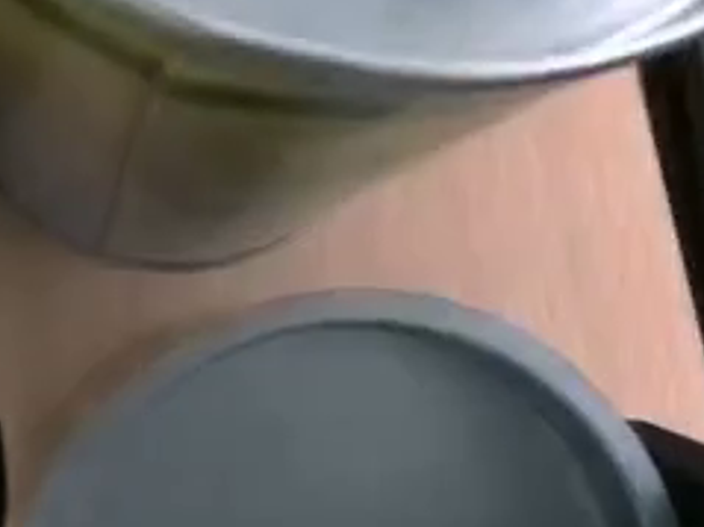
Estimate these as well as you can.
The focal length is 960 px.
Looking at this photo, what's the depth of the spot at <649, 245>?
A. 28cm
B. 46cm
C. 17cm
C
the depth at the spot at <455, 516>?
A. 2cm
B. 21cm
C. 5cm
D. 10cm
D
Identify the one closer to the camera: the spot at <19, 313> or the spot at <567, 395>.
A. the spot at <19, 313>
B. the spot at <567, 395>
B
